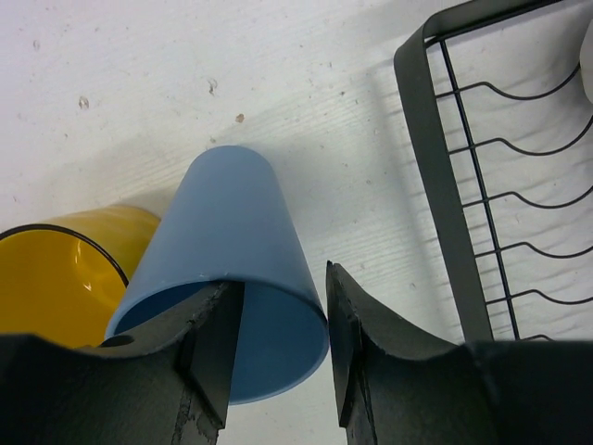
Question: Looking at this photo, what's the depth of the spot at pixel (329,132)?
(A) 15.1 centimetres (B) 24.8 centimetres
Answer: B

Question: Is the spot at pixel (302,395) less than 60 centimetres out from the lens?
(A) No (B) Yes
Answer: B

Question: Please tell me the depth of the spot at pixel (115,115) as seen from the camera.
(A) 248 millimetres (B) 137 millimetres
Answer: A

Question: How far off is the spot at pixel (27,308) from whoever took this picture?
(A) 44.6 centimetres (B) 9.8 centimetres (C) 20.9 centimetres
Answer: C

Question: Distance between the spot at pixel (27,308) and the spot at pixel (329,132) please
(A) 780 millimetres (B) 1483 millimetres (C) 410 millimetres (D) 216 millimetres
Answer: D

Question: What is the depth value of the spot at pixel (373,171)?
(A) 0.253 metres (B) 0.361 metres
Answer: A

